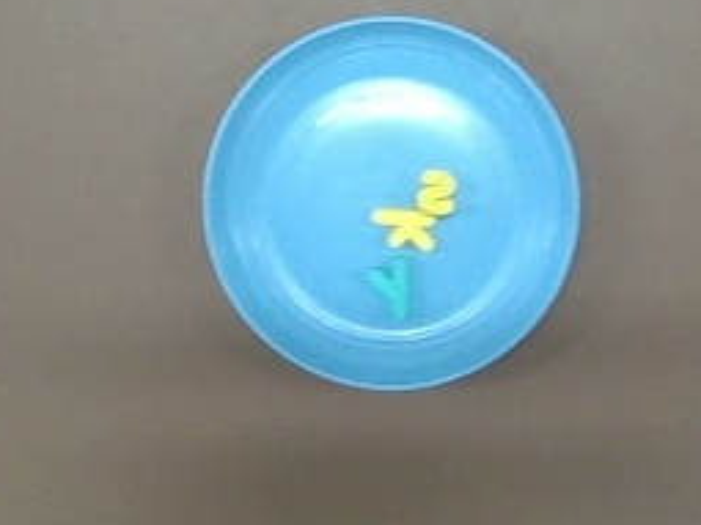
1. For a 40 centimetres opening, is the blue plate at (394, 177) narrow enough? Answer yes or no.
yes
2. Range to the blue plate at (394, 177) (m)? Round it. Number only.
0.58
